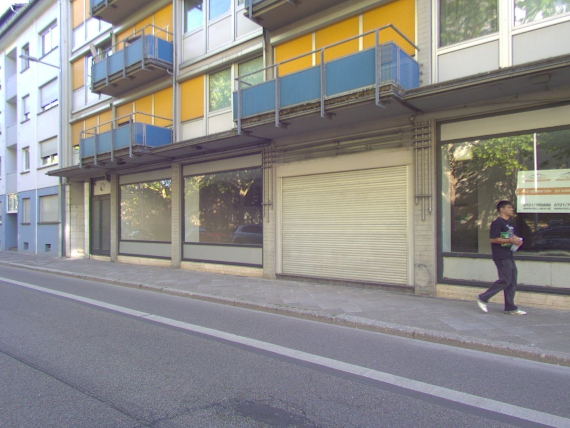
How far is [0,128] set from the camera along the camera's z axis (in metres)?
24.4

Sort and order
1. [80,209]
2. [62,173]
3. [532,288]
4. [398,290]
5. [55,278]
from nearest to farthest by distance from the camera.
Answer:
[532,288] → [398,290] → [55,278] → [62,173] → [80,209]

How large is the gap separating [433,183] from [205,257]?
22.9 feet

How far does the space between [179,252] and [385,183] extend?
23.5 feet

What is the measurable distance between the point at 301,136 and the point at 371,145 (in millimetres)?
1910

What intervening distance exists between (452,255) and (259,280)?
466cm

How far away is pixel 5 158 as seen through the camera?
23543mm

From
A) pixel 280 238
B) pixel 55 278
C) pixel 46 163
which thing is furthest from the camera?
pixel 46 163

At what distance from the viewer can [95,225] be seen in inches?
649

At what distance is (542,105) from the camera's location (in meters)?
7.07

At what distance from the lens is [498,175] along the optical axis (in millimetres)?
12449

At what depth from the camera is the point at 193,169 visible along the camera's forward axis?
12.6 m

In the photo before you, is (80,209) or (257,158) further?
(80,209)

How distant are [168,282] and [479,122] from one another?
7.92 metres

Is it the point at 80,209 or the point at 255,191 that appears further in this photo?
the point at 255,191

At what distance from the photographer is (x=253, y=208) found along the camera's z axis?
853 inches

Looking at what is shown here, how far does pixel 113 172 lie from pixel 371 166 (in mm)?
10602

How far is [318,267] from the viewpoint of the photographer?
9715 mm

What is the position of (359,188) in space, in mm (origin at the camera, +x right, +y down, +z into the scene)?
(1648, -557, 9132)

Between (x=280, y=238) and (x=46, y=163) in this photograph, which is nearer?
(x=280, y=238)

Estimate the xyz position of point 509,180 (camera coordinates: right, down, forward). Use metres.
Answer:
(7.55, -1.10, 14.19)

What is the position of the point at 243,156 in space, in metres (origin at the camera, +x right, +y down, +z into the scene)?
(-1.17, -1.56, 11.23)

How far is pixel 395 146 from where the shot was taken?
28.2ft
